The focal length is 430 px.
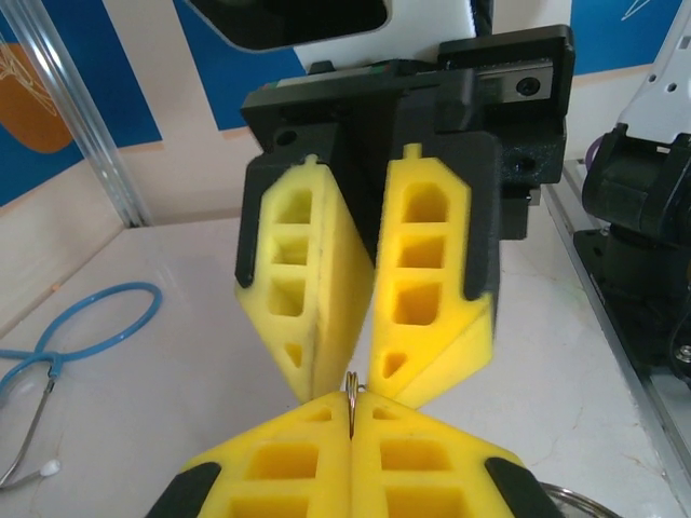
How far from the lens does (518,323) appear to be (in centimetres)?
39.5

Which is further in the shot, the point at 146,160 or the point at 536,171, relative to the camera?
the point at 146,160

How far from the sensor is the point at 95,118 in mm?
736

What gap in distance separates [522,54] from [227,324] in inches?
17.07

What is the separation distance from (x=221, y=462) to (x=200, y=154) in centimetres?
75.3

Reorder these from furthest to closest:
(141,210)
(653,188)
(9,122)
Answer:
(141,210) > (9,122) > (653,188)

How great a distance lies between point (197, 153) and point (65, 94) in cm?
22.9

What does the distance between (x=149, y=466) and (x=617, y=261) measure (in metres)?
0.44

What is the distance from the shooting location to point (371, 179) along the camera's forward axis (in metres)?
0.14

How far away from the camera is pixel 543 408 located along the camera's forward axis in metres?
0.32

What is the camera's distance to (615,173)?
327mm

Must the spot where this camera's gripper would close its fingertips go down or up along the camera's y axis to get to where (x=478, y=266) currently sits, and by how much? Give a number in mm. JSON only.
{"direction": "up", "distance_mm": 33}

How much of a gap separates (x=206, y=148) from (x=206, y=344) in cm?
40.9

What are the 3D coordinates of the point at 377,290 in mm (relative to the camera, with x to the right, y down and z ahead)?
(7, 8, 100)

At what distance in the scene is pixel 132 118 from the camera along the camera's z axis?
2.407 ft

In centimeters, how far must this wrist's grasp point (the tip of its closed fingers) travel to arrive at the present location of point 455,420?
26.3

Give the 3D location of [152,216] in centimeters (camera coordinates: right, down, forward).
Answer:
(-38.5, -8.4, 84.3)

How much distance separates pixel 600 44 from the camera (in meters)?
0.55

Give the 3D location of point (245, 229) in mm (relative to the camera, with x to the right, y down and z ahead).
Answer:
(-28, -8, 117)

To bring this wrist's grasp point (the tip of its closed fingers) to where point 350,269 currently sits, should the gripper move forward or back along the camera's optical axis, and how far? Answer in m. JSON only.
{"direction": "forward", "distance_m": 0.034}

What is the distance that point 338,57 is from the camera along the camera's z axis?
0.443 ft

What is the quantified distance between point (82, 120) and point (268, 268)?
2.598 ft

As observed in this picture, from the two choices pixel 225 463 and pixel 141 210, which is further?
pixel 141 210

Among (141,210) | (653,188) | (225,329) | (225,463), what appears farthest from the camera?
(141,210)

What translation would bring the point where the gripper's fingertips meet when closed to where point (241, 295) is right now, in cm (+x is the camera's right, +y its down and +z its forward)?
(-2.9, -2.5, 1.9)

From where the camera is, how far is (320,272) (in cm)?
10.8

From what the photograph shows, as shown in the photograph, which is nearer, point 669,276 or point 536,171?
point 536,171
